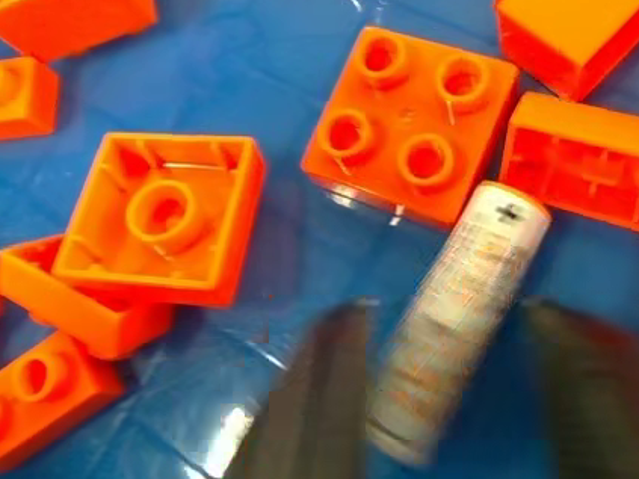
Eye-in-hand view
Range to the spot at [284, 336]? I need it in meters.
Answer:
0.121 meters
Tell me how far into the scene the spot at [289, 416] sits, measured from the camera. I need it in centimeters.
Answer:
7.0 centimeters
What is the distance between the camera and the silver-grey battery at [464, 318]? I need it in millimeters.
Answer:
97 millimeters
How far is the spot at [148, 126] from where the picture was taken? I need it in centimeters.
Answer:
14.6 centimeters
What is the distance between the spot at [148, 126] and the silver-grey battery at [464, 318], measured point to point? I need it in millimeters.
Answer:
90 millimeters
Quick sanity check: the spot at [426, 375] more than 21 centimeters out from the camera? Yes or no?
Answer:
No
